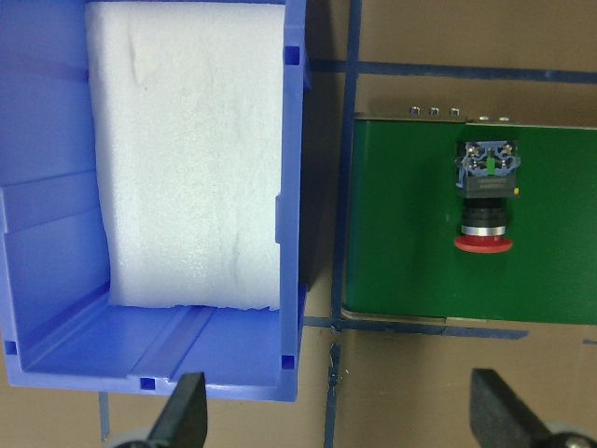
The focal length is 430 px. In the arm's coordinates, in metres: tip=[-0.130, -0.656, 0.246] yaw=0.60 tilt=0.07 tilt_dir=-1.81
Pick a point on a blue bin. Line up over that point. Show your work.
Blue bin: pixel (69, 340)
Spot straight below the gripper: (329, 244)
Gap right in the picture ≈ -0.206 m
Gap up in the picture ≈ -0.058 m
Picture right, in the arm's axes = (cos(yaw), sin(yaw)) = (cos(0.60), sin(0.60)) = (0.825, 0.565)
Picture up, in the arm's axes = (-sin(yaw), cos(yaw)) = (-0.565, 0.825)
Move = gap right · picture right + gap up · picture up = -0.206 · (0.825, 0.565) + (-0.058) · (-0.565, 0.825) = (-0.137, -0.164) m
Target = tip + move = (-0.130, -0.656) + (-0.137, -0.164) = (-0.267, -0.820) m
Distance to move = √((-0.137)² + (-0.164)²) = 0.214 m
Lined up already (within 0.02 m)? 0.214 ≥ 0.02, so no
